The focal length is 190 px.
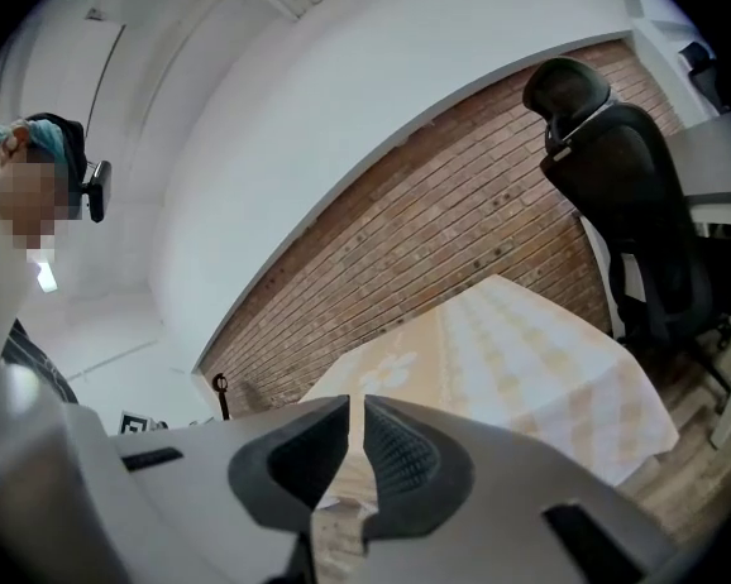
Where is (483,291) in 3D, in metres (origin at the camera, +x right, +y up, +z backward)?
(0.386, 0.006, -0.576)

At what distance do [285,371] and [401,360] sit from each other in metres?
1.240

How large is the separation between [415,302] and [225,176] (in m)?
1.449

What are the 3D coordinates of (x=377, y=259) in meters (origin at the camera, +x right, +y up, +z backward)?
(0.060, 0.161, -0.949)

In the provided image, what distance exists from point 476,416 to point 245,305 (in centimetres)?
162.1

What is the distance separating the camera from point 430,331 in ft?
1.829

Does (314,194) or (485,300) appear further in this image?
(314,194)

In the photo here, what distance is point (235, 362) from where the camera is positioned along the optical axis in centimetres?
165.6

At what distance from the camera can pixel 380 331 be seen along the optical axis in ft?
3.367

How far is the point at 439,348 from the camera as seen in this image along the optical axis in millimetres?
430

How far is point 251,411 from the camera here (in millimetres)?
1821

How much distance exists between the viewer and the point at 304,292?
3.759ft

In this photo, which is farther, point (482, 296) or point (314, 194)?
point (314, 194)

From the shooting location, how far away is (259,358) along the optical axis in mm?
1466

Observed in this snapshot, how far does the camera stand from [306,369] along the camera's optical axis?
50.70 inches

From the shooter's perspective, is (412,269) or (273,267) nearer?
(412,269)

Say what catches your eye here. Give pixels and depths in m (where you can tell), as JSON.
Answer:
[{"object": "black office chair", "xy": [630, 196]}, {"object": "tablecloth", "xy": [514, 346], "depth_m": 0.266}]

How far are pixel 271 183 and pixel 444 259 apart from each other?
3.197 feet
